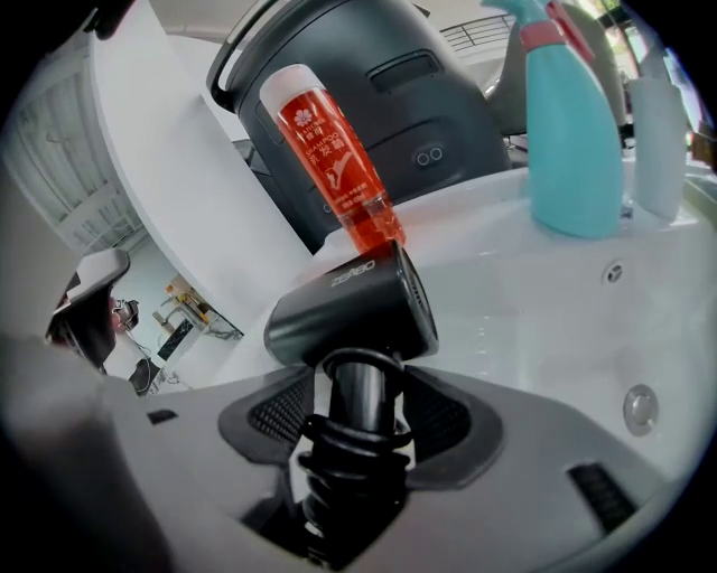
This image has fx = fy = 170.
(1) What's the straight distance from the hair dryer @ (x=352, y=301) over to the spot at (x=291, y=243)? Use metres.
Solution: around 0.347 metres
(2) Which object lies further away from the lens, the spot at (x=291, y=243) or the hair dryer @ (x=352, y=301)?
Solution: the spot at (x=291, y=243)
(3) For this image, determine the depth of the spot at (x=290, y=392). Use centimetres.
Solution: around 7.6 centimetres
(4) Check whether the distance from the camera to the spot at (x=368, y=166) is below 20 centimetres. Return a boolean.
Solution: true
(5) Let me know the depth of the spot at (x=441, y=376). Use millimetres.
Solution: around 81 millimetres
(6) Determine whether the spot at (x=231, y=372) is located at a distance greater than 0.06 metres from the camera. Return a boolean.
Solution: true
